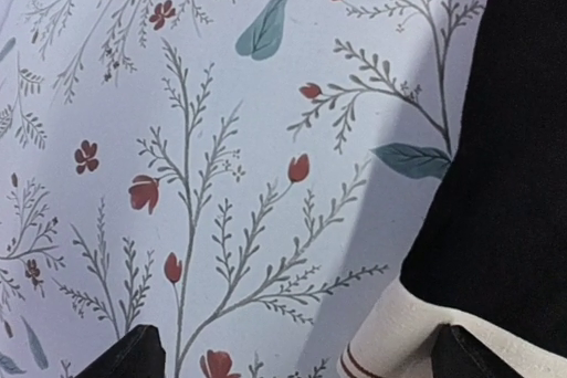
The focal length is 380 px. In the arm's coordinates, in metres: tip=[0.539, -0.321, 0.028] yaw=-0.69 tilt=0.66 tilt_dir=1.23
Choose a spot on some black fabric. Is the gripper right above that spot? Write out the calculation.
Black fabric: at (535, 241)
Going straight down, the gripper lands at: (318, 325)
Error right in the image ≈ 0.067 m
Error up in the image ≈ 0.027 m
Image right, in the arm's axes = (cos(yaw), sin(yaw)) = (cos(-0.69), sin(-0.69)) = (0.771, -0.637)
Image up, in the arm's axes = (-sin(yaw), cos(yaw)) = (0.637, 0.771)
Move = error right * image right + error up * image up = 0.067 * (0.771, -0.637) + 0.027 * (0.637, 0.771) = (0.069, -0.022) m
Target = tip + move = (0.539, -0.321) + (0.069, -0.022) = (0.608, -0.343) m
Distance to move = sqrt(0.069^2 + (-0.022)^2) = 0.072 m
Lined up (within 0.02 m)? 0.072 >= 0.02, so no
